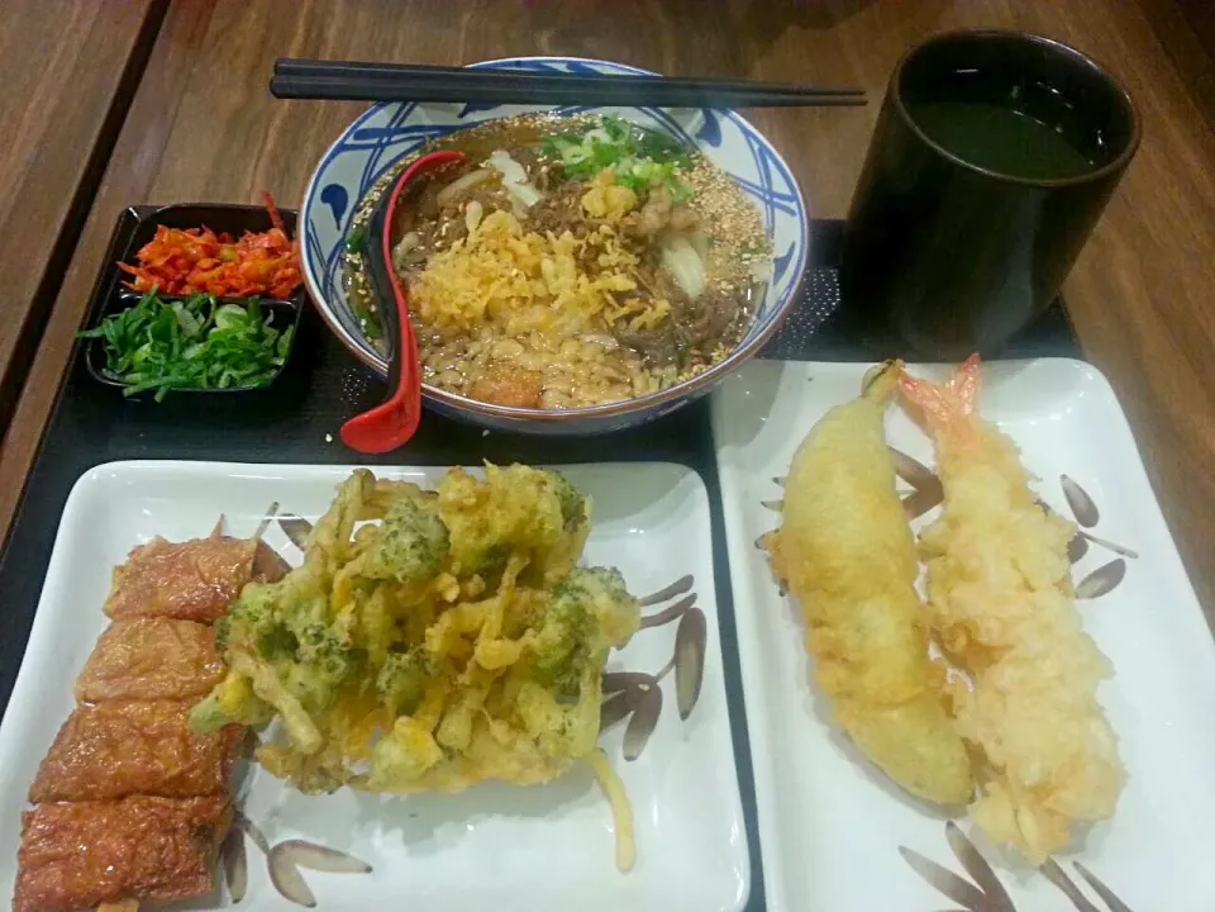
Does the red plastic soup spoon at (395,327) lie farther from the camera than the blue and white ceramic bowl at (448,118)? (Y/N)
N

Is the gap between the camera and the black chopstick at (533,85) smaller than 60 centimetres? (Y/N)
Y

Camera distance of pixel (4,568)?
36.8 centimetres

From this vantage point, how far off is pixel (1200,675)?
35.7 centimetres

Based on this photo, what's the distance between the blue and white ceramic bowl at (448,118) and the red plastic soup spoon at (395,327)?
10.9 centimetres

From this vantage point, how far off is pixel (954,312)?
41.0 centimetres

